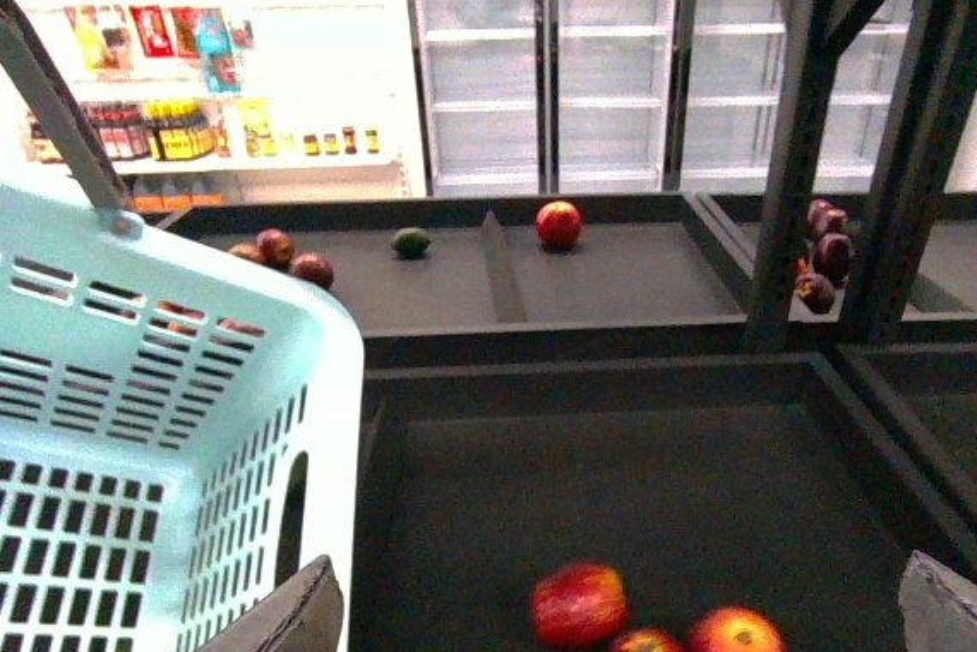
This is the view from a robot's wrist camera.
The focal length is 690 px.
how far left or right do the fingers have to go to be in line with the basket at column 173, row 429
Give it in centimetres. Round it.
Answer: left 25 cm
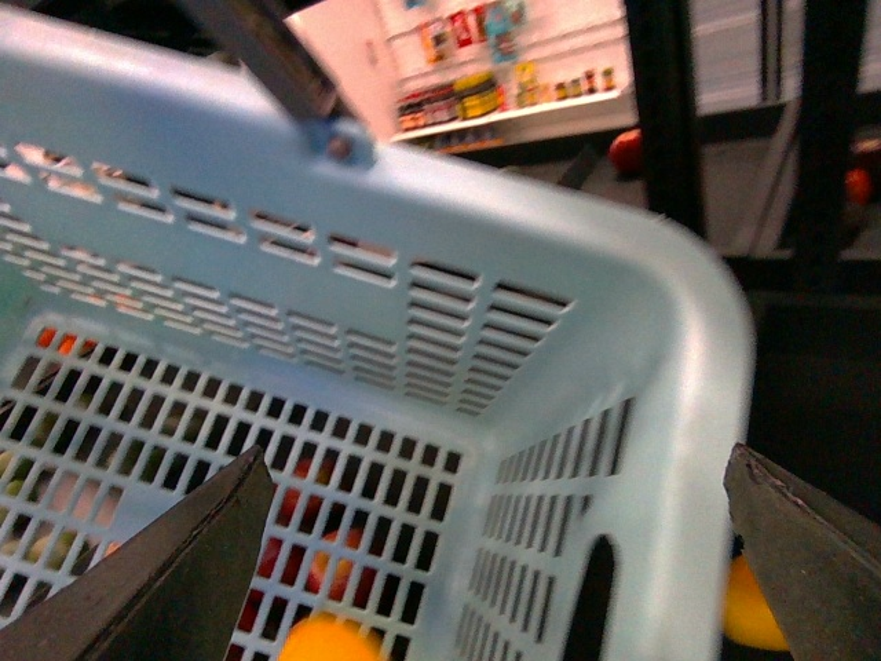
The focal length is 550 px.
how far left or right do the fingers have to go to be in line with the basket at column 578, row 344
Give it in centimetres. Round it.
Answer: right 4 cm
